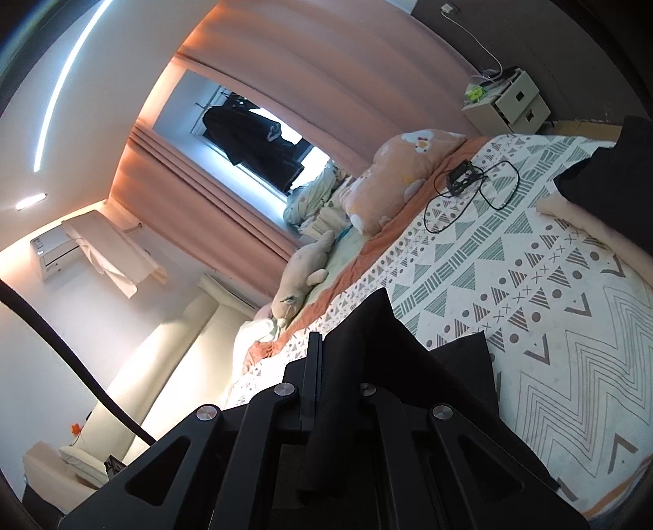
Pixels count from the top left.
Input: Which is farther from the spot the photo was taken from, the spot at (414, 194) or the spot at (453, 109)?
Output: spot at (453, 109)
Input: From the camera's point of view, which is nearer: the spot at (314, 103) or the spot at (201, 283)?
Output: spot at (314, 103)
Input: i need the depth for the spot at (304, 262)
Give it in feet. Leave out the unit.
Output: 4.9
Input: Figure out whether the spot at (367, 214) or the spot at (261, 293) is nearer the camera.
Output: spot at (367, 214)
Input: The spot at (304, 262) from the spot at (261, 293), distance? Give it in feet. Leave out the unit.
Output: 2.2
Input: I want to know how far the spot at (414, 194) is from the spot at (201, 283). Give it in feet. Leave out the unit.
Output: 5.6
